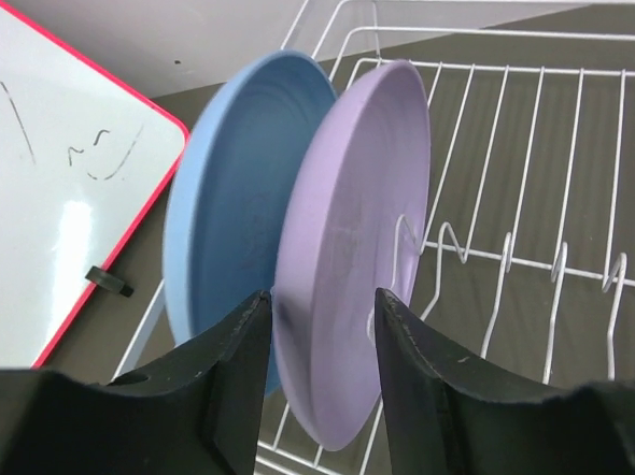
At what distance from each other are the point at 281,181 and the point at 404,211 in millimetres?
82

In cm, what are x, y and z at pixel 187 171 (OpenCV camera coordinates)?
(-5.2, -2.7, 16.9)

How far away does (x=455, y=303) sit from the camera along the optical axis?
1.022 ft

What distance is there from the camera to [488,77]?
0.399 m

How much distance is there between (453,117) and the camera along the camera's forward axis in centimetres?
38.7

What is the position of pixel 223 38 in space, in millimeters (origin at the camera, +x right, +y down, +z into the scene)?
(-99, -210, 443)

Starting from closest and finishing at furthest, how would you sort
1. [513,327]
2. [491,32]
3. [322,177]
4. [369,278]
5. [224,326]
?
[224,326], [322,177], [369,278], [513,327], [491,32]

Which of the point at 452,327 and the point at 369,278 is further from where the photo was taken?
the point at 452,327

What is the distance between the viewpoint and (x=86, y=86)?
387 millimetres

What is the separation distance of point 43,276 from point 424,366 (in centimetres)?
37.3

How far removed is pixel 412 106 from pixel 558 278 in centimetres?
17.3

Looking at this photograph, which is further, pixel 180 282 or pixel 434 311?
pixel 434 311

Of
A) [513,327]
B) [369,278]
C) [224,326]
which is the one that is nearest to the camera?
[224,326]

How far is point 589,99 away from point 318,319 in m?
0.353

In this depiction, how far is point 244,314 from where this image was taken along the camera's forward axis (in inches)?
4.60

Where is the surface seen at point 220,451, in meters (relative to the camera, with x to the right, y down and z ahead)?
(-0.018, 0.040, 0.078)

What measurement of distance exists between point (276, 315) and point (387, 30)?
1.265 feet

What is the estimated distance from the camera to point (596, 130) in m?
0.349

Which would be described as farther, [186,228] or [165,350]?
[165,350]

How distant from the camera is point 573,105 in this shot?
14.38 inches

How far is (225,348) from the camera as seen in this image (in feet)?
0.300

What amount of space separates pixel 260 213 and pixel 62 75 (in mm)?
272

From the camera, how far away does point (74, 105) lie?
38.1 centimetres
